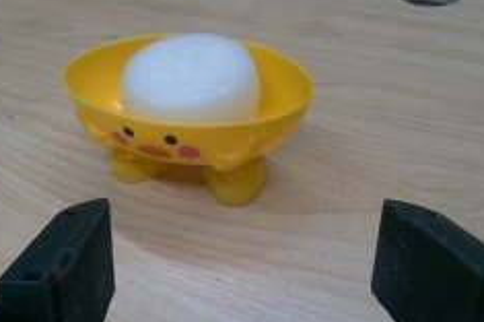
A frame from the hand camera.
Could you tell me the width of the white ball, in millimetres? Just the number.
=> 61
What's the camera's distance to the shallow yellow dish, in millimetres? Just the number.
=> 203
I want to know how far the white ball is from the camera. (in millimetres) Just the number.
=> 196
